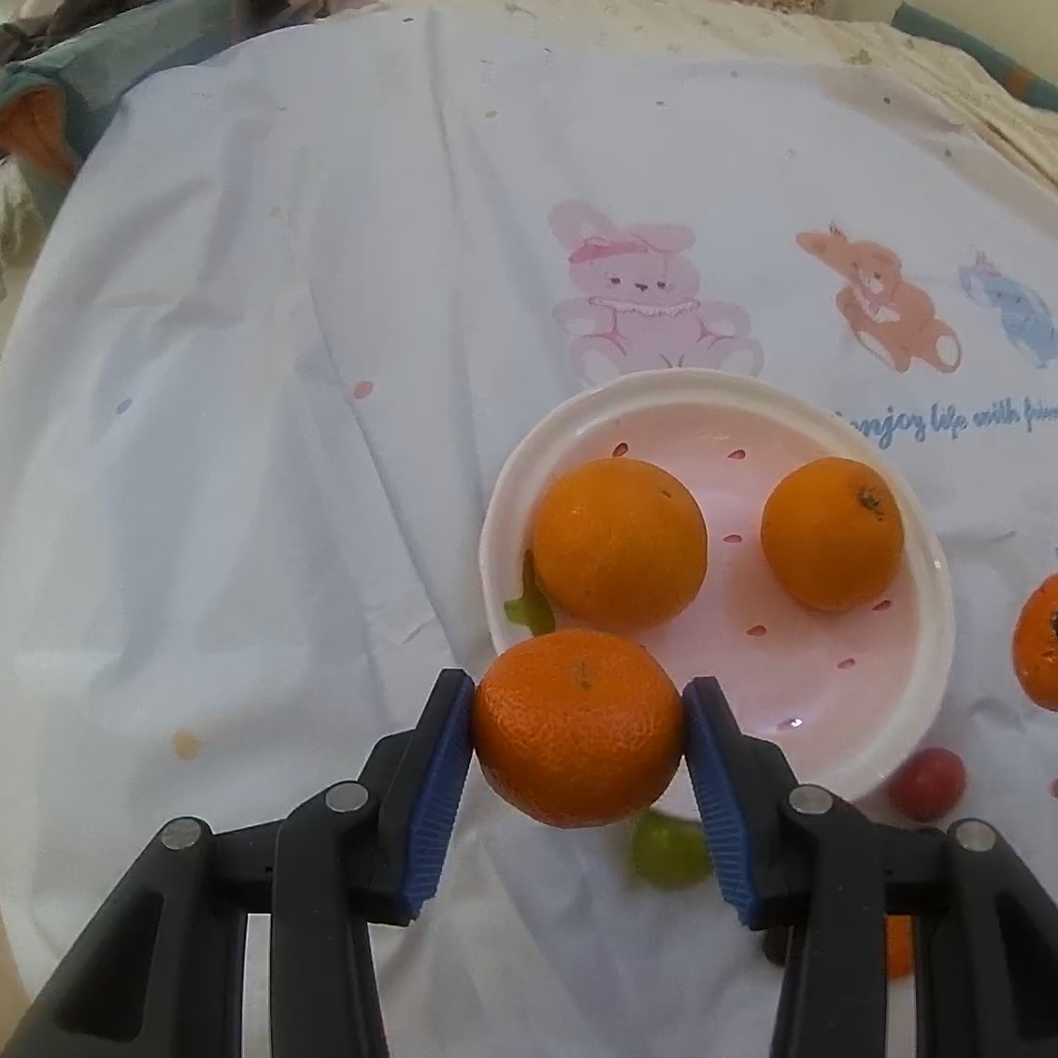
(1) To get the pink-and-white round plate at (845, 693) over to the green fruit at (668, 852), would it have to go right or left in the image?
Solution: left
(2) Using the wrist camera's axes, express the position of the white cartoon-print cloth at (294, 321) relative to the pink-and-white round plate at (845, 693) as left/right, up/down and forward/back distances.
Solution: left 25.5 cm, then up 17.6 cm, then forward 4.3 cm
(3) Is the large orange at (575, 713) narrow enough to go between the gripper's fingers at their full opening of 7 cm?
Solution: yes
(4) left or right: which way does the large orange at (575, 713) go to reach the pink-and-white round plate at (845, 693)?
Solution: right
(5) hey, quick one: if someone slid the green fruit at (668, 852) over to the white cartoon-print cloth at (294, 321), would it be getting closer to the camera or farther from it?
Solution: farther
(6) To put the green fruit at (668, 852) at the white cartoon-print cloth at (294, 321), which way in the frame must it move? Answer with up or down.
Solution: up
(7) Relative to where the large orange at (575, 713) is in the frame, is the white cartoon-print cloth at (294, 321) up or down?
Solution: up
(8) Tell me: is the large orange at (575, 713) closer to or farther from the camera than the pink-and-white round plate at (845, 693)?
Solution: closer
